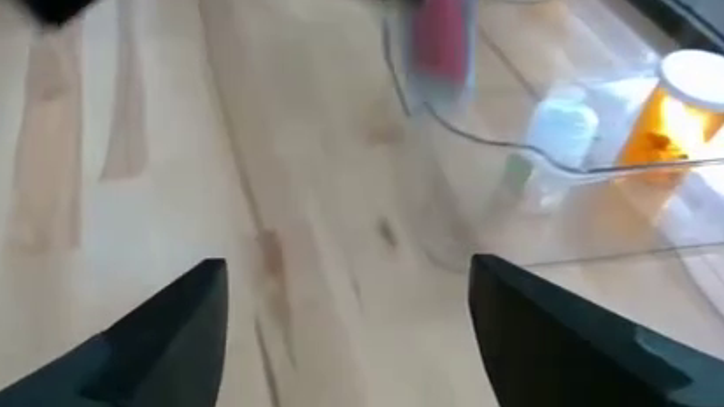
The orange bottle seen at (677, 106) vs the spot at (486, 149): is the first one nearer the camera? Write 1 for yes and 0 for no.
1

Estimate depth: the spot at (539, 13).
That's 48.3 cm.

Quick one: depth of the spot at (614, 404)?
The camera is 7.0 cm from the spot at (614, 404).

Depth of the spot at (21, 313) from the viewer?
It's roughly 28.5 cm from the lens.

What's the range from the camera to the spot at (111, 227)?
Looks like 32.4 cm.

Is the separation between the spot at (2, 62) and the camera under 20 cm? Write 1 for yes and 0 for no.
0

